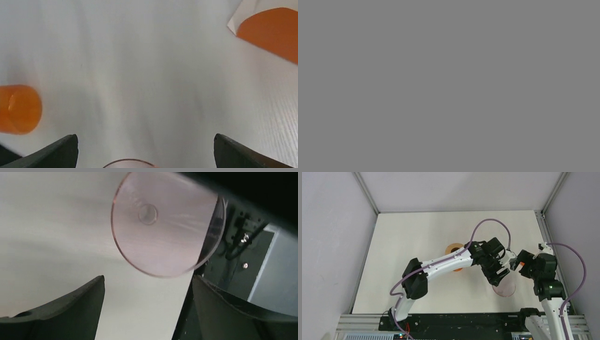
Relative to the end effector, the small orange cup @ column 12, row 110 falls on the left.
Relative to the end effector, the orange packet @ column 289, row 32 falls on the right.
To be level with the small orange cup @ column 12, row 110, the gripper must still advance 149mm.
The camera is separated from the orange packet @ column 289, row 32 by 217mm.
